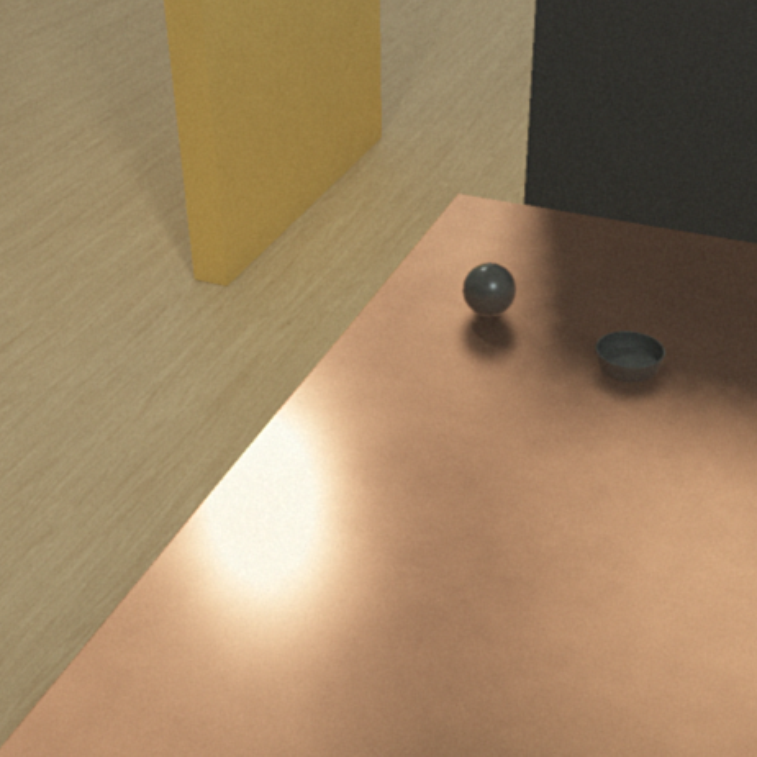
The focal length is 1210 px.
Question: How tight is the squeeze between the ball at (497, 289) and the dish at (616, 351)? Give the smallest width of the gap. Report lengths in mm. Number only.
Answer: 80

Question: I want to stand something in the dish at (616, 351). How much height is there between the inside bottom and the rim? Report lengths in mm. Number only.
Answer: 13

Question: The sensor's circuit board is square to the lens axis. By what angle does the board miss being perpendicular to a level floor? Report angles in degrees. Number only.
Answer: 34

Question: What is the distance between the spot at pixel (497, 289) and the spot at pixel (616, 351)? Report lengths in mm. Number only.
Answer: 103

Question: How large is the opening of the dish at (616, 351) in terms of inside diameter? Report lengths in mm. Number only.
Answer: 48

